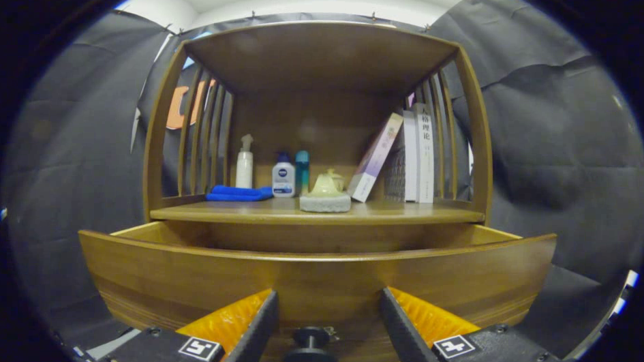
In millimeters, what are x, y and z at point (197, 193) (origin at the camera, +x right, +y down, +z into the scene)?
(-283, 24, 440)

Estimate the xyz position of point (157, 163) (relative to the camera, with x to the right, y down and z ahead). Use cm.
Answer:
(-27.0, -4.3, 28.3)

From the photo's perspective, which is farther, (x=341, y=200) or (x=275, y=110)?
(x=275, y=110)

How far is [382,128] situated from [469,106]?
0.781ft

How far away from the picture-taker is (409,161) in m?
0.46

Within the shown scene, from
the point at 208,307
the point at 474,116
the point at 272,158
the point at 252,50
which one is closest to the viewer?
the point at 208,307

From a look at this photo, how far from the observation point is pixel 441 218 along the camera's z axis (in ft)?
0.89

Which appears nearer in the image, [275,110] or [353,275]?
[353,275]

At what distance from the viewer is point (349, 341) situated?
129 millimetres

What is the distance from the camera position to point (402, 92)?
0.59m

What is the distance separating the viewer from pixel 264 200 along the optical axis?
1.583 feet

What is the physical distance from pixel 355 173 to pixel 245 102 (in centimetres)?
42.6

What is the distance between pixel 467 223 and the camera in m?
0.30

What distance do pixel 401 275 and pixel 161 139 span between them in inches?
15.59

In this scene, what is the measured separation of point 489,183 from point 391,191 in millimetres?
300

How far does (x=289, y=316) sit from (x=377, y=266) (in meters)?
0.08

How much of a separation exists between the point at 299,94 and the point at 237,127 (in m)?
0.22

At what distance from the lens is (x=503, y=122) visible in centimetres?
62.6

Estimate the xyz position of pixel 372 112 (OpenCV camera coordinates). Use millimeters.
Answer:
(151, -246, 632)

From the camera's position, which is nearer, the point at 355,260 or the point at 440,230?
the point at 355,260

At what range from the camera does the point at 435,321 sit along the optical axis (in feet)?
0.26

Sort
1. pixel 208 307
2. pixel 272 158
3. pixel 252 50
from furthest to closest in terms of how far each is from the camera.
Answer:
pixel 272 158 > pixel 252 50 > pixel 208 307

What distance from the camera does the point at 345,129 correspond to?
0.63m
